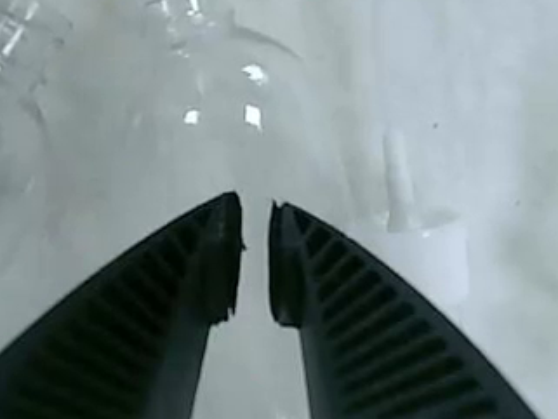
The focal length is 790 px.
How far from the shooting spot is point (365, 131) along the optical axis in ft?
0.537

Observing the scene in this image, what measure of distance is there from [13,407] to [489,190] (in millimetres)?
111

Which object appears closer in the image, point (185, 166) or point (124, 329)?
point (124, 329)

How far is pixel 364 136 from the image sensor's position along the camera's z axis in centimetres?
16.4

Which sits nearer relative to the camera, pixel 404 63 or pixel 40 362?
pixel 40 362

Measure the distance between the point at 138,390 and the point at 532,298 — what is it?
108 millimetres

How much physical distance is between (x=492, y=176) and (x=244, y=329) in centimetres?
6.2

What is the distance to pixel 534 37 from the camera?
0.549ft

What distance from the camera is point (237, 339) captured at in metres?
0.171

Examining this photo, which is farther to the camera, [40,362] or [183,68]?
[183,68]

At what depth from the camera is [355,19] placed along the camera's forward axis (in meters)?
0.164

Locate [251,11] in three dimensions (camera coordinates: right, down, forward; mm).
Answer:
(-6, -41, 160)

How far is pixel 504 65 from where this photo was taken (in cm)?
16.7

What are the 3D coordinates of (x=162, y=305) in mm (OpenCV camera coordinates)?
(-16, 13, 110)

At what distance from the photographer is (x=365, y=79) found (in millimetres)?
164

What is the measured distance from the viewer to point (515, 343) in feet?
0.583

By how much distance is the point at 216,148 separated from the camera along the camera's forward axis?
0.164 meters

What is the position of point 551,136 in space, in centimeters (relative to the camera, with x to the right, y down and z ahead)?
(5.9, -1.6, 17.0)

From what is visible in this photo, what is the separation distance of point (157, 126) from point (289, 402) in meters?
0.066

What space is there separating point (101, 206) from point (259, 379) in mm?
50

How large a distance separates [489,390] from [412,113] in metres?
0.081
